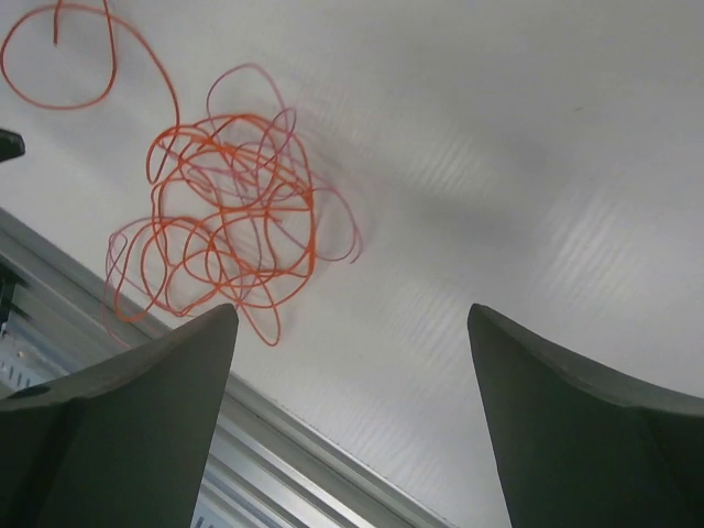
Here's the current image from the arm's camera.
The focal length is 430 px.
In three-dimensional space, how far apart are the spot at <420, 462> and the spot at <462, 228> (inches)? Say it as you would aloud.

six inches

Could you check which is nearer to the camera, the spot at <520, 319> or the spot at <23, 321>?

the spot at <520, 319>

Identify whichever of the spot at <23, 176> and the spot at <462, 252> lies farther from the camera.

the spot at <23, 176>

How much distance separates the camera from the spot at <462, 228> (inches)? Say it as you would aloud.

ten inches

